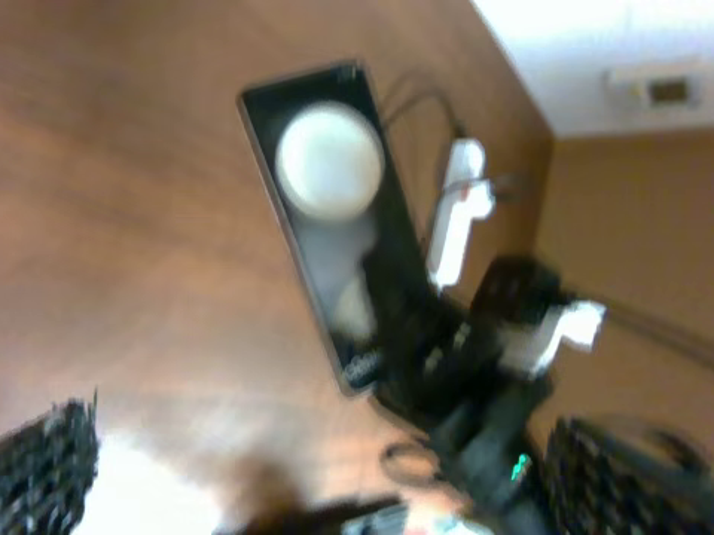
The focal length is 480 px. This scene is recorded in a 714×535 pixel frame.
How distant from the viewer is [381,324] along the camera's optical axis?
0.256 meters

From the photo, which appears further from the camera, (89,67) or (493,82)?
(493,82)

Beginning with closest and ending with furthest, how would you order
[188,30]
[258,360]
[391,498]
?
[188,30]
[258,360]
[391,498]

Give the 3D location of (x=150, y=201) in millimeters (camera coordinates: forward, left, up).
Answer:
(364, 159, 51)

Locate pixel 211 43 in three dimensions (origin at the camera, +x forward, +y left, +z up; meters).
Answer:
(0.389, 0.119, 0.184)

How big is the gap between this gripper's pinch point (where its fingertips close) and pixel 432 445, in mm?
163

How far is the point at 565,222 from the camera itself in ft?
3.368

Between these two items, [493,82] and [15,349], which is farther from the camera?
[493,82]

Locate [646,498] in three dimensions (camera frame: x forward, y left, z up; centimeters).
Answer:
(7.3, -4.3, -3.4)

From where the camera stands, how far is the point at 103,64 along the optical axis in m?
0.325

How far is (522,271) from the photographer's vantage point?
0.301 m

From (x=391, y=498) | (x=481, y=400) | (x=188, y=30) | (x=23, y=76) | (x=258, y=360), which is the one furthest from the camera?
(x=391, y=498)

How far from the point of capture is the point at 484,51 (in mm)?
758

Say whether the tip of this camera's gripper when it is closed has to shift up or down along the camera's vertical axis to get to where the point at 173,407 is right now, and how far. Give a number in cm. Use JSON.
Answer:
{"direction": "down", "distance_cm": 8.6}

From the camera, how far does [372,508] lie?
0.664 metres

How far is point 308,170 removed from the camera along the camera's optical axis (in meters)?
0.234

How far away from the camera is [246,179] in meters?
0.431

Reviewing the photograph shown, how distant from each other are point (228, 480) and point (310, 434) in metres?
0.114

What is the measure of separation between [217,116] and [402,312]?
253 mm

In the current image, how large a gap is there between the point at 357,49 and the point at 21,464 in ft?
1.754

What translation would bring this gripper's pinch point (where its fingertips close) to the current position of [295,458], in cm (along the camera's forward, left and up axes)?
(43.8, 6.3, -17.9)

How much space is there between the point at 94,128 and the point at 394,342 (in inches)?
9.99

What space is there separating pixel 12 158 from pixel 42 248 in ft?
0.196

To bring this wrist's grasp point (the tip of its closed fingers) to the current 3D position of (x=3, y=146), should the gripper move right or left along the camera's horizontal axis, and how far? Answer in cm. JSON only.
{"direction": "left", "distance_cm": 21.3}

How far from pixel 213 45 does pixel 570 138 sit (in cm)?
88.0

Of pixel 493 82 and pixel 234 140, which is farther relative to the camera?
pixel 493 82

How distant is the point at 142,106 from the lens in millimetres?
349
